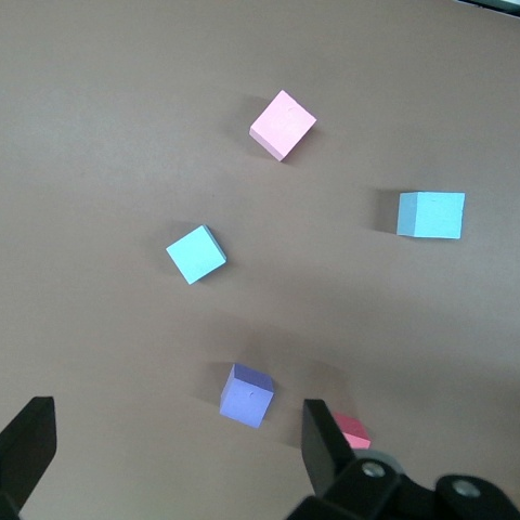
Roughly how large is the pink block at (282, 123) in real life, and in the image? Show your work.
Actual size ≈ 6.8 cm
Edges: (263, 145), (299, 105)
Apparent size = √((299 − 263)² + (145 − 105)²) = 54 px
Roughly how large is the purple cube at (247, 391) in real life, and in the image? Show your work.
Actual size ≈ 7.5 cm
Edges: (237, 419), (256, 371)
Apparent size = √((256 − 237)² + (419 − 371)²) = 52 px
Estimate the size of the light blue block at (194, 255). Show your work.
Actual size ≈ 6.3 cm
Edges: (178, 266), (216, 242)
Apparent size = √((216 − 178)² + (266 − 242)²) = 45 px
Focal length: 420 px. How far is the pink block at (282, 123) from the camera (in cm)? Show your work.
Distance from the camera = focal length × actual size / apparent size = 420 × 6.8 / 54 = 52.9 cm
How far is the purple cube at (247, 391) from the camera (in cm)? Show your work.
Distance from the camera = focal length × actual size / apparent size = 420 × 7.5 / 52 = 60.6 cm
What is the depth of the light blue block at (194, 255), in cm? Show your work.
Distance from the camera = focal length × actual size / apparent size = 420 × 6.3 / 45 = 58.8 cm
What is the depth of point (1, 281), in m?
0.666
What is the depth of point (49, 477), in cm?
70.2
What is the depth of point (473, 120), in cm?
58.6
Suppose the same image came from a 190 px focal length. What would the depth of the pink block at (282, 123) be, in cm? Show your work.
Distance from the camera = focal length × actual size / apparent size = 190 × 6.8 / 54 = 23.9 cm
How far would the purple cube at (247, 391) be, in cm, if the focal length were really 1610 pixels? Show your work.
Distance from the camera = focal length × actual size / apparent size = 1610 × 7.5 / 52 = 232.2 cm
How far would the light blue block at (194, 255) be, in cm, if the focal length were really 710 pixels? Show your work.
Distance from the camera = focal length × actual size / apparent size = 710 × 6.3 / 45 = 99.4 cm
